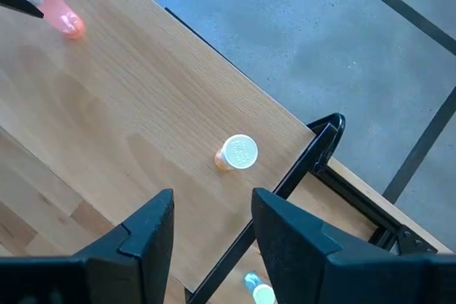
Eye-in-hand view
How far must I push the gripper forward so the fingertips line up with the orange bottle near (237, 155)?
Approx. 0.097 metres.
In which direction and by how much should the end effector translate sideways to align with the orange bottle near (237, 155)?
Right 0.024 metres.
